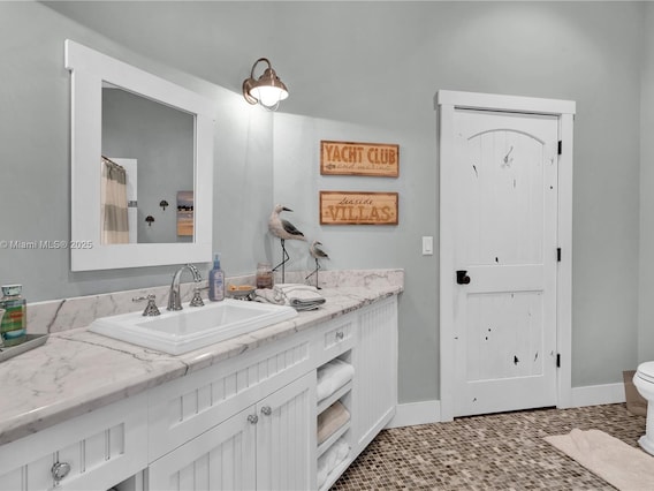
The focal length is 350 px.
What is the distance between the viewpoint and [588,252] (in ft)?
8.81

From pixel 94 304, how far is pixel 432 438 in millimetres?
2032

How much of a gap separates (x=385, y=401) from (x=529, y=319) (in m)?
1.25

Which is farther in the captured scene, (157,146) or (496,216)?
(496,216)

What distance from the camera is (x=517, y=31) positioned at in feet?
8.31

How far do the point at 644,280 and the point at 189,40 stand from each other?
3510 mm

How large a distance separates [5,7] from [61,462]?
4.43 ft

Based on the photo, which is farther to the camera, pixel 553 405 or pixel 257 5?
pixel 553 405

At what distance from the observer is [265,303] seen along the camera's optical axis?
1.66m

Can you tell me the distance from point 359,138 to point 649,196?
2.26 metres

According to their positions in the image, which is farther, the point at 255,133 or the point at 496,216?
the point at 496,216

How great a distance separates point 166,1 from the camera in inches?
63.0

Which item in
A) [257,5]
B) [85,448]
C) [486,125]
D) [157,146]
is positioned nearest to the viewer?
[85,448]

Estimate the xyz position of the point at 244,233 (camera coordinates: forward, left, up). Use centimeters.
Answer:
(204, 49, 7)

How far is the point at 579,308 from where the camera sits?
2678mm

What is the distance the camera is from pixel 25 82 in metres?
1.12

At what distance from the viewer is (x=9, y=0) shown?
1084 mm

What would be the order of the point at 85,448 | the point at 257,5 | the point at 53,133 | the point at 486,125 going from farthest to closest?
the point at 486,125 → the point at 257,5 → the point at 53,133 → the point at 85,448

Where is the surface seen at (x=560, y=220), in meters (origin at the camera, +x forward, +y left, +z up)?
(2.59, -1.68, 0.18)

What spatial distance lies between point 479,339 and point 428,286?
0.54m

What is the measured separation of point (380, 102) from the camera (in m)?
2.33

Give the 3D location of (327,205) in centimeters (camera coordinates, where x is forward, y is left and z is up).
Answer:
(226, 0, 26)

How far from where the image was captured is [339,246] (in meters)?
2.29
